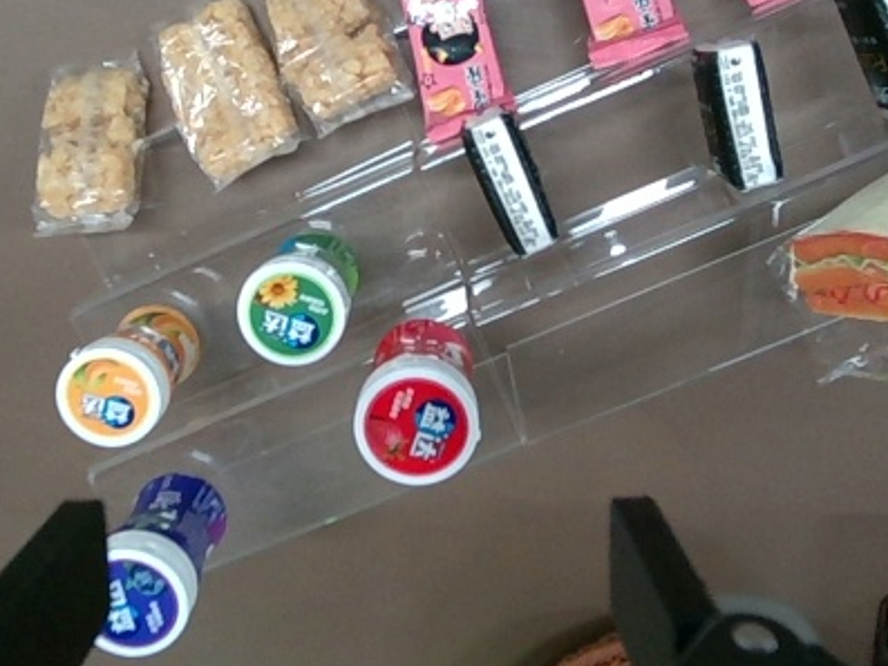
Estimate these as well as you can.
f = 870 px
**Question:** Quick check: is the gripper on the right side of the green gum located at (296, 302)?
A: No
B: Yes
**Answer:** B

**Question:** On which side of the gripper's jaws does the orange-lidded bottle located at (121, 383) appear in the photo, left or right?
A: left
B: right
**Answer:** A

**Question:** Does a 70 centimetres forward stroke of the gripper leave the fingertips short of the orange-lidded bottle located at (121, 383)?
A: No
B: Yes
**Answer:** A

